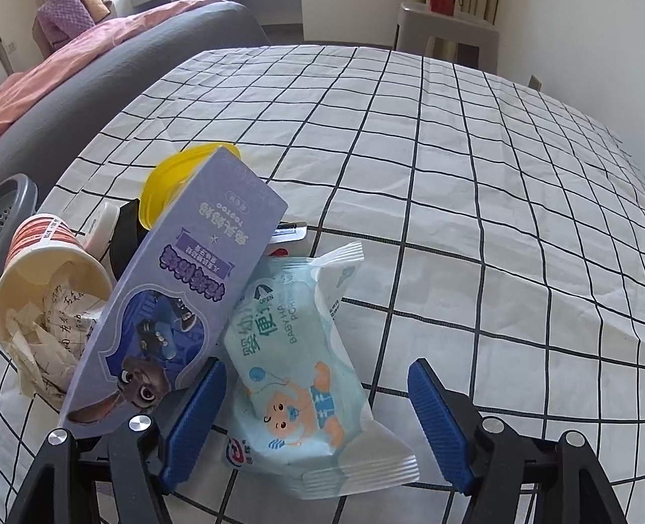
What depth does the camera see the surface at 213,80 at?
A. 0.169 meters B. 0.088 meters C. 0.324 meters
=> C.
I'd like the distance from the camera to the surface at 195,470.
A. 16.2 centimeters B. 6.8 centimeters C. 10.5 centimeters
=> C.
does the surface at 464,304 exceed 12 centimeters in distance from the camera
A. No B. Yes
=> B.
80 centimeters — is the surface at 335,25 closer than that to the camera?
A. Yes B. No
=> B.
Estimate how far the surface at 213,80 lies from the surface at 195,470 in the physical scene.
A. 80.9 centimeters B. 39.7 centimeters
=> B.
